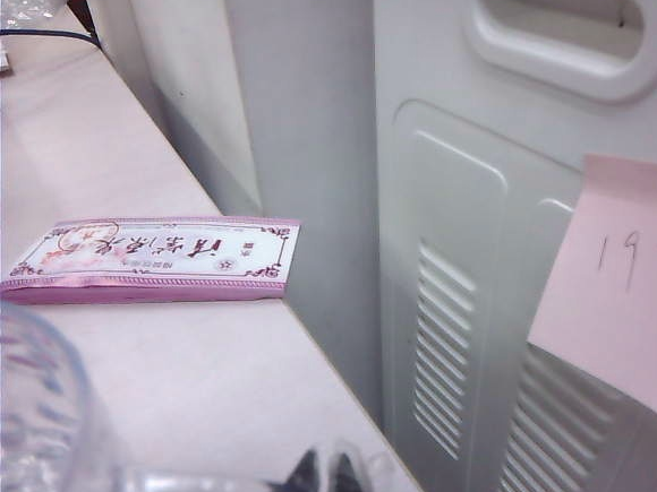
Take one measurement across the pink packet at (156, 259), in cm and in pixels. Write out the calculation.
True span: about 13.3 cm
Endpoints: (16, 262), (293, 257)
Span in pixels = sqrt((293 - 16)^2 + (262 - 257)^2) = 277 px
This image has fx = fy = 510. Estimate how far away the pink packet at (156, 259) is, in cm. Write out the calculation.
Depth = focal length * true span / span in pixels = 510 * 13.3 / 277 = 24.5 cm
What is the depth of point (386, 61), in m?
0.27
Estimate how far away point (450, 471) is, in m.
0.40
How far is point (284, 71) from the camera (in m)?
0.29
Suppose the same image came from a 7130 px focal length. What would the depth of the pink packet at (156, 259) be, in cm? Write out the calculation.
Depth = focal length * true span / span in pixels = 7130 * 13.3 / 277 = 342.3 cm
